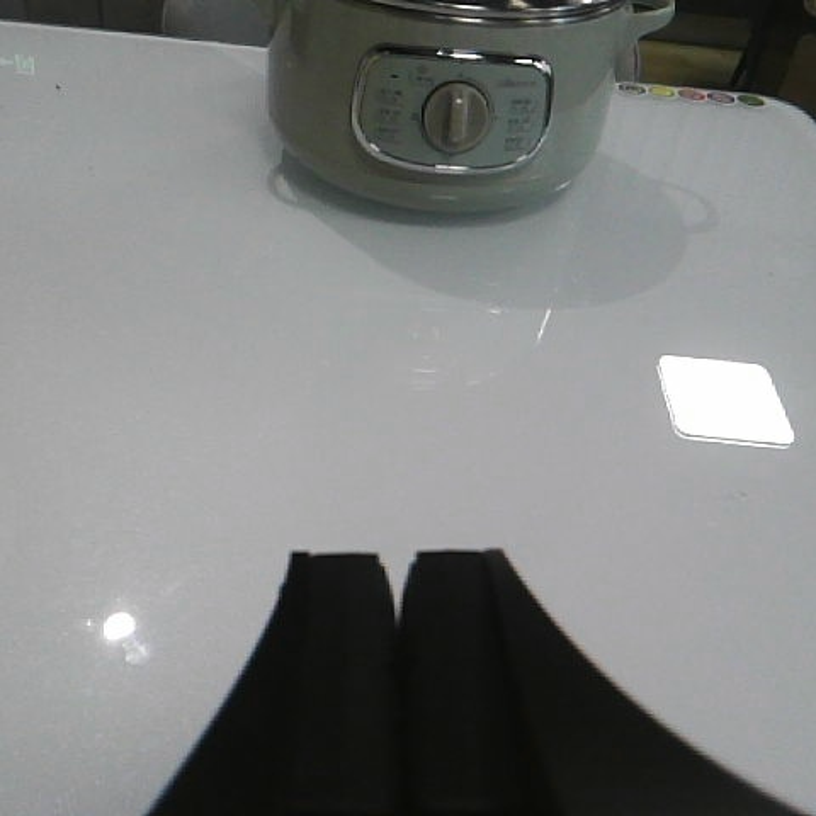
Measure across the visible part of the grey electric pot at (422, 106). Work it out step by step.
Actual span ≈ 22.8 cm
Edge pixels: (269, 106), (606, 106)
Span in the image = 606 - 269 = 337 px
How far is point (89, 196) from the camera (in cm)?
56.7
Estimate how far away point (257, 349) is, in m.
0.460
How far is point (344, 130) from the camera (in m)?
0.530
